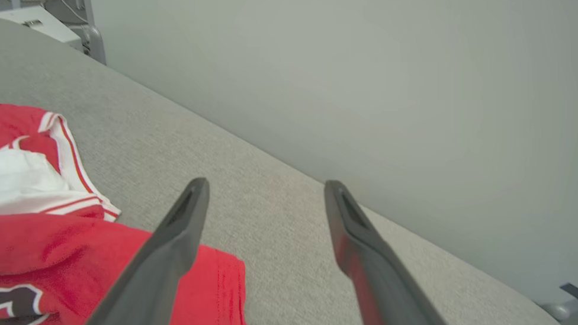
- Quick one: depth of the garment at <24, 233>?
a: 16.6 cm b: 77.6 cm c: 35.8 cm
- a
- camera to the spot at <114, 90> distance pls
a: 39.1 cm b: 18.0 cm
- a
- Of the spot at <113, 142> and the spot at <282, 17>, is the latter farther from the camera?
a: No b: Yes
- b
